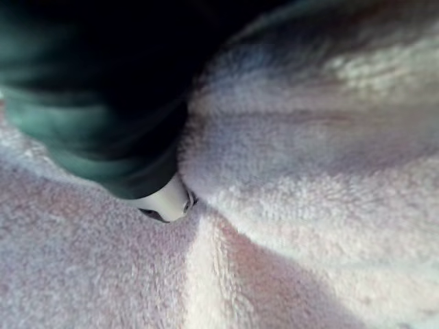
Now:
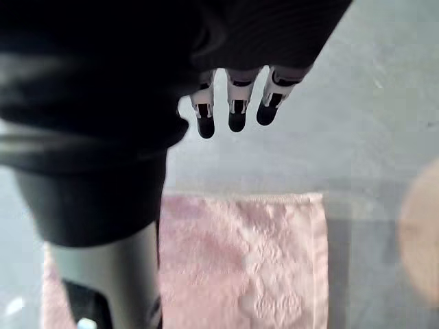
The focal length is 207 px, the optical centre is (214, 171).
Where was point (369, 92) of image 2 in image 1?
out of view
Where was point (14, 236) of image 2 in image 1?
out of view
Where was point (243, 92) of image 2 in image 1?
moved
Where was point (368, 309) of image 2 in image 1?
out of view
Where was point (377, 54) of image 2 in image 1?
out of view
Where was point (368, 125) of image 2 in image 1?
out of view
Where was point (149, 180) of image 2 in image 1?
on the gripper
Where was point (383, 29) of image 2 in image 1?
out of view
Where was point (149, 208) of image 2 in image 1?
on the gripper
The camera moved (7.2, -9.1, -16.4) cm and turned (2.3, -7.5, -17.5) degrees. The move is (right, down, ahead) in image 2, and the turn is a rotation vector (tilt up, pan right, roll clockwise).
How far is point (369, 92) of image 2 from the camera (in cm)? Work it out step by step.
Match in image 1: out of view, so can't triangulate
Estimated depth ≈ 35.0 cm
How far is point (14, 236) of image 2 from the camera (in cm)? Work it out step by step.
Match in image 1: out of view, so can't triangulate
Estimated depth ≈ 31.5 cm
